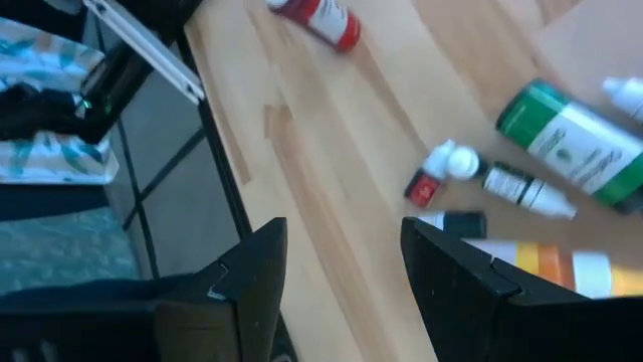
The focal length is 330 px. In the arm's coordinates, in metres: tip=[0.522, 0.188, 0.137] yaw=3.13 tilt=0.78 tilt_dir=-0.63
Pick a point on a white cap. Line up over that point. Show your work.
White cap: pixel (463, 164)
Going straight down, the gripper lands at: (460, 220)
Error right in the picture ≈ 0.010 m
Error up in the picture ≈ 0.032 m
Picture right, in the arm's axes = (cos(yaw), sin(yaw)) = (cos(3.13), sin(3.13)) = (-1.000, 0.012)
Picture up, in the arm's axes = (-sin(yaw), cos(yaw)) = (-0.012, -1.000)
Move = error right × picture right + error up × picture up = 0.010 × (-1.000, 0.012) + 0.032 × (-0.012, -1.000) = (-0.010, -0.032) m
New position = tip + move = (0.522, 0.188) + (-0.010, -0.032) = (0.512, 0.156) m
Length of the move = √((-0.010)² + (-0.032)²) = 0.034 m
Already lined up (within 0.02 m)? 0.034 ≥ 0.02, so no
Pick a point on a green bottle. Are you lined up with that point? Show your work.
Green bottle: pixel (586, 149)
Going straight down, the gripper lands at: (460, 220)
Error right in the picture ≈ 0.064 m
Error up in the picture ≈ 0.037 m
Picture right, in the arm's axes = (cos(yaw), sin(yaw)) = (cos(3.13), sin(3.13)) = (-1.000, 0.012)
Picture up, in the arm's axes = (-sin(yaw), cos(yaw)) = (-0.012, -1.000)
Move = error right × picture right + error up × picture up = 0.064 × (-1.000, 0.012) + 0.037 × (-0.012, -1.000) = (-0.064, -0.036) m
New position = tip + move = (0.522, 0.188) + (-0.064, -0.036) = (0.458, 0.152) m
Length of the move = √((-0.064)² + (-0.036)²) = 0.073 m
Lined up (within 0.02 m)? 0.073 ≥ 0.02, so no
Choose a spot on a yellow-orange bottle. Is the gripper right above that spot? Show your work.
Yellow-orange bottle: pixel (579, 269)
Going straight down, the gripper lands at: (460, 220)
Error right in the picture ≈ 0.058 m
Error up in the picture ≈ -0.022 m
Picture right, in the arm's axes = (cos(yaw), sin(yaw)) = (cos(3.13), sin(3.13)) = (-1.000, 0.012)
Picture up, in the arm's axes = (-sin(yaw), cos(yaw)) = (-0.012, -1.000)
Move = error right × picture right + error up × picture up = 0.058 × (-1.000, 0.012) + (-0.022) × (-0.012, -1.000) = (-0.058, 0.023) m
New position = tip + move = (0.522, 0.188) + (-0.058, 0.023) = (0.464, 0.211) m
Length of the move = √((-0.058)² + 0.023²) = 0.062 m
Lined up (within 0.02 m)? 0.062 ≥ 0.02, so no
